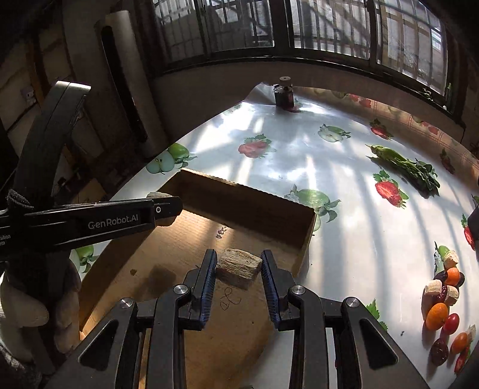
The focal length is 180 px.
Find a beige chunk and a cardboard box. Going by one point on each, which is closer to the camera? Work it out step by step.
Beige chunk: at (238, 268), depth ≈ 10.2 cm
Cardboard box: at (223, 214), depth ≈ 24.4 cm
Compare the depths: 10.2 < 24.4
Answer: beige chunk
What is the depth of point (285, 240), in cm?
20.8
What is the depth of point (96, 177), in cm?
125.4
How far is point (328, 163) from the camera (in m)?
0.29
